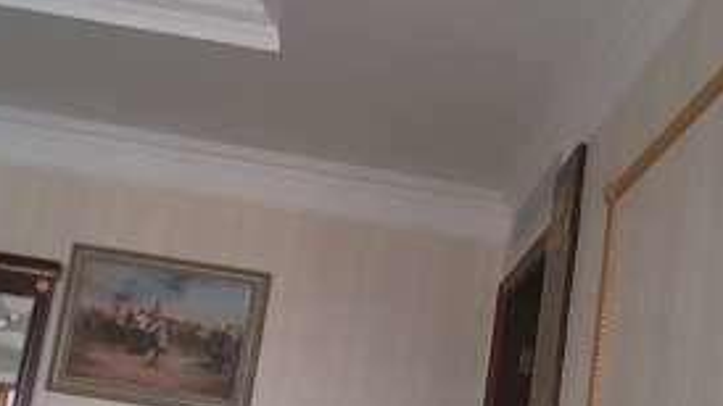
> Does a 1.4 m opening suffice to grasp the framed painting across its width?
yes
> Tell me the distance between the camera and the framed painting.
3.99 m
